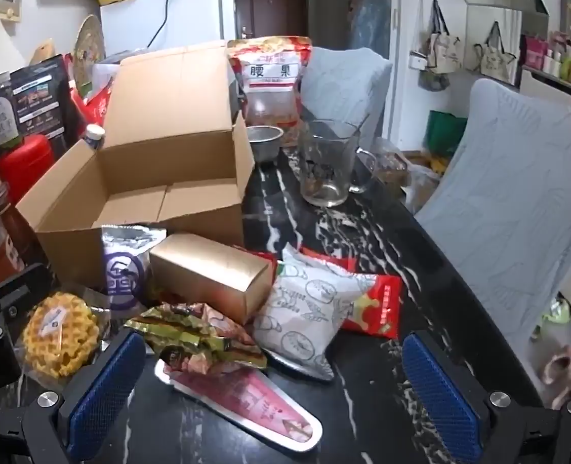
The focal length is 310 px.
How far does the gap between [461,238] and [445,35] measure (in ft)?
6.00

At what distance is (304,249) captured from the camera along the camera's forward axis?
1.216 ft

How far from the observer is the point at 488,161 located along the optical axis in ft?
1.92

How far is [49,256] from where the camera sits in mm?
279

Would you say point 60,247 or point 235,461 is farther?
point 60,247

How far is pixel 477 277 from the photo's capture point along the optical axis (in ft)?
1.86

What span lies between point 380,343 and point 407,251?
0.15 m

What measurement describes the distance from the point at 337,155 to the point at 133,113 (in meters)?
0.36

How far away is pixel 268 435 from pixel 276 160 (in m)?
0.49

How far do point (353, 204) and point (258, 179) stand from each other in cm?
17.1

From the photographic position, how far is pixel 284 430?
7.40 inches

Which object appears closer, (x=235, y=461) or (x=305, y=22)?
(x=235, y=461)

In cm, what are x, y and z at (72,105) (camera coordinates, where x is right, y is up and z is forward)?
(-37.7, 23.0, 42.8)

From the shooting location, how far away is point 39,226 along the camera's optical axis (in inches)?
10.62

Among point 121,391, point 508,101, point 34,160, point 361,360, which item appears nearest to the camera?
point 121,391

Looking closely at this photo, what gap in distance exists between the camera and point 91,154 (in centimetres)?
42.1

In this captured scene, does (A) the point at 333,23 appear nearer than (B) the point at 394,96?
No

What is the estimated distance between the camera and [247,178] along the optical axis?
291 mm

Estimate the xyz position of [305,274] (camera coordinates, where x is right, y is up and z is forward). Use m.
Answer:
(0.017, -0.035, 0.260)

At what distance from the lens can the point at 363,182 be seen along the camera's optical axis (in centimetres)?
52.7

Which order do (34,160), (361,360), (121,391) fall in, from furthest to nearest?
(34,160) → (361,360) → (121,391)

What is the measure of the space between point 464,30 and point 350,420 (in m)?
2.53

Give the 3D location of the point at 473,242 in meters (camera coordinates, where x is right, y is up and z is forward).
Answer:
(0.411, -0.021, 0.595)
